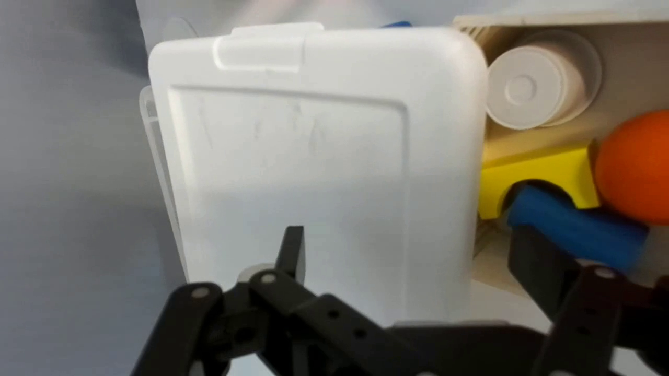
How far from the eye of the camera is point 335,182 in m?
0.168

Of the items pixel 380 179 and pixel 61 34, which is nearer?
pixel 380 179

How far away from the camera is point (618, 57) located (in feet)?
0.586

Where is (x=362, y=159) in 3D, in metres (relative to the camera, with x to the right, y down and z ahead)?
(0.010, -0.013, 0.157)

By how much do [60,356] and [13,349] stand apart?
48 millimetres

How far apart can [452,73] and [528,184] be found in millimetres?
108

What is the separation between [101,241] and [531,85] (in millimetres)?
493

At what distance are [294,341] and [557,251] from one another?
0.093 metres

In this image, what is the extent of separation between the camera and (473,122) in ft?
0.433

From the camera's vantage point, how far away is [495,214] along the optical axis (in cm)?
21.7

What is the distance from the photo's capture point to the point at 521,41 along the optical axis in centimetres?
18.5

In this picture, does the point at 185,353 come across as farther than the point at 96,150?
No

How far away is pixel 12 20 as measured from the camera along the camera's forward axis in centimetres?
38.8

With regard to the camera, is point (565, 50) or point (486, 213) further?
point (486, 213)

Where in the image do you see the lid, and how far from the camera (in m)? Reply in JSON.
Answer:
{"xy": [308, 151], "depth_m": 0.170}

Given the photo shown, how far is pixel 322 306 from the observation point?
94 mm

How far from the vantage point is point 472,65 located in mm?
127

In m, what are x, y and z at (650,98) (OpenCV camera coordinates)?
(0.143, -0.042, 0.175)
